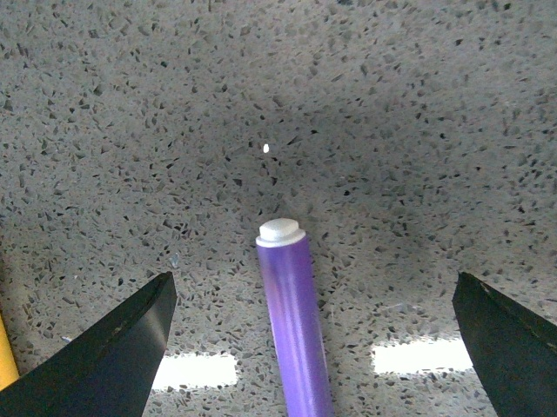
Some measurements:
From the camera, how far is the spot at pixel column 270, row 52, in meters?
About 0.105 meters
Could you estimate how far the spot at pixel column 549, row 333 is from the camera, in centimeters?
About 7.4 centimeters
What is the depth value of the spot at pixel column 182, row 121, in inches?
About 4.3 inches
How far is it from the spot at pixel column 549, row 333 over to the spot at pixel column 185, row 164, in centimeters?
About 10.4 centimeters
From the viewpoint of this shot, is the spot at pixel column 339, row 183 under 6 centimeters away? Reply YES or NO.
NO
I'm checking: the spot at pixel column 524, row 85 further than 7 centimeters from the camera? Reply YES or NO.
YES
